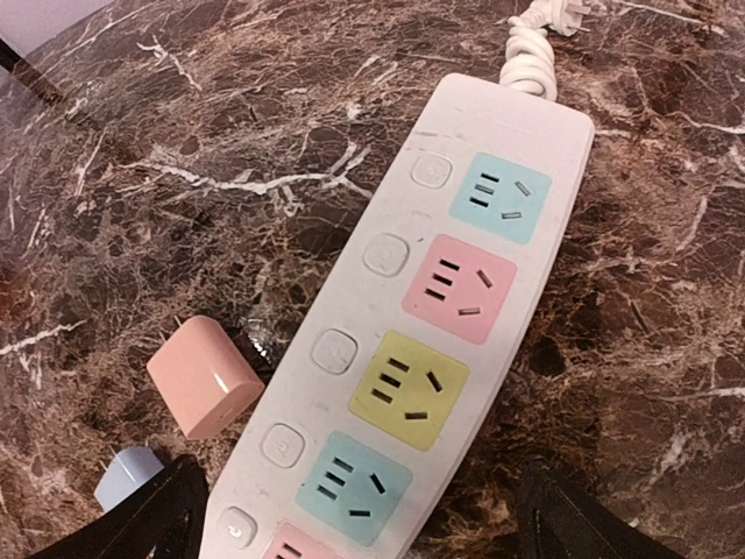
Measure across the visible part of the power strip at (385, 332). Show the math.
True span ≈ 7.7 cm
Opposite edges: (318, 296), (496, 392)
Apparent span = √((496 − 318)² + (392 − 296)²) = 202 px
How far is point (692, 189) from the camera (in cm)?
15.9
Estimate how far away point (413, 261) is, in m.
0.152
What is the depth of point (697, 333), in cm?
14.0
